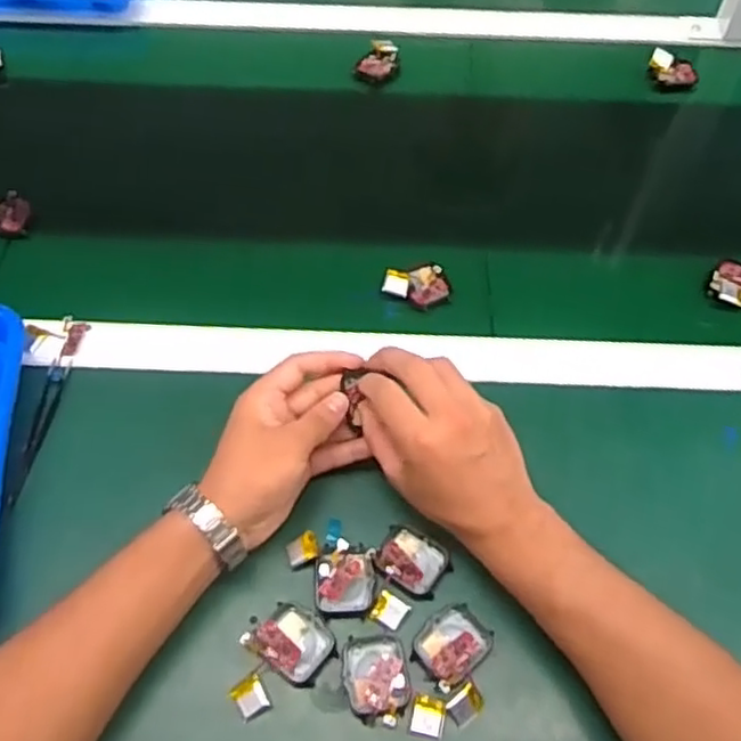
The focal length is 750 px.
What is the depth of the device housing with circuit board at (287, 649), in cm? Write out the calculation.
Endpoints: (252, 617), (319, 670)
Physical size ≈ 5.3 cm
Apparent size = √((319 - 252)² + (670 - 617)²) = 85 px
Depth = focal length · physical size / apparent size = 750 · 5.3 / 85 = 46.8 cm
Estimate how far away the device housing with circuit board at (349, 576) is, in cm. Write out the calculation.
Endpoints: (348, 545), (348, 616)
Physical size ≈ 4.7 cm
Apparent size = 616 - 545 = 71 px
Depth = focal length · physical size / apparent size = 750 · 4.7 / 71 = 49.6 cm
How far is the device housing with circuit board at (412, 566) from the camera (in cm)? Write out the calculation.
Endpoints: (382, 542), (440, 579)
Physical size ≈ 4.5 cm
Apparent size = √((440 - 382)² + (579 - 542)²) = 69 px
Depth = focal length · physical size / apparent size = 750 · 4.5 / 69 = 48.9 cm
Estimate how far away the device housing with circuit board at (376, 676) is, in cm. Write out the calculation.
Endpoints: (376, 635), (376, 717)
Physical size ≈ 5.0 cm
Apparent size = 717 - 635 = 82 px
Depth = focal length · physical size / apparent size = 750 · 5.0 / 82 = 45.7 cm
